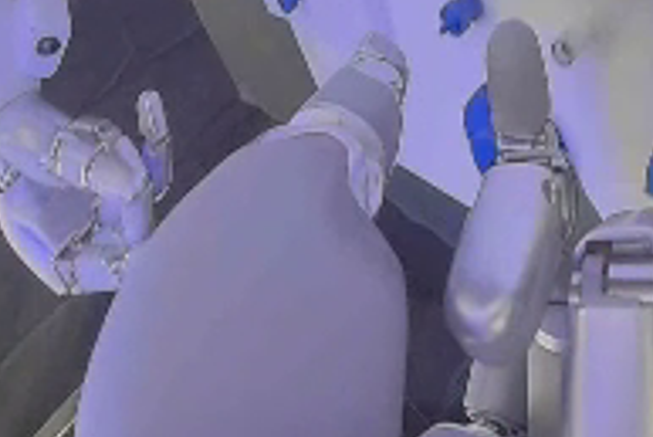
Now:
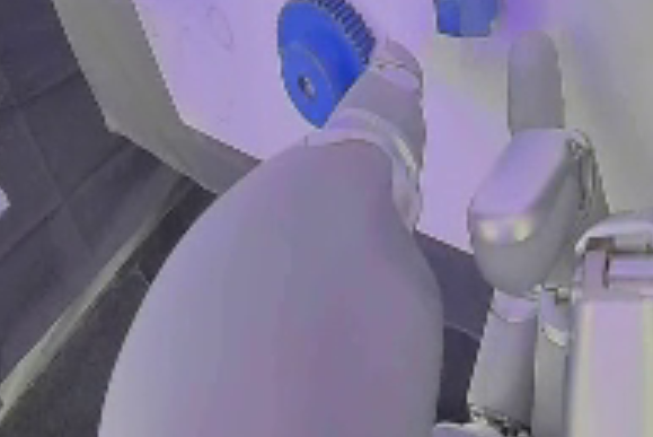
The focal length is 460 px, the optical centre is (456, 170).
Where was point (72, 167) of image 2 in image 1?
[198, 127]
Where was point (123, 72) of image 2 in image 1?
[269, 70]
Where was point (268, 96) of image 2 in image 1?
[445, 143]
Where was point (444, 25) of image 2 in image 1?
out of view
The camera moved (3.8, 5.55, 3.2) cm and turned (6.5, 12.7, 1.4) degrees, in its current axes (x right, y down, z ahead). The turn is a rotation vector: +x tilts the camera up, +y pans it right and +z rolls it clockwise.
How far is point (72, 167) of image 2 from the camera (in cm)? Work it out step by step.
Same point in image 1: (198, 127)
Lens distortion: too large to triangulate
Depth by eye ≈ 100.1 cm
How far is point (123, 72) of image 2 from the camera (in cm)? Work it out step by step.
Same point in image 1: (269, 70)
Lens distortion: too large to triangulate
Depth by eye ≈ 44.2 cm
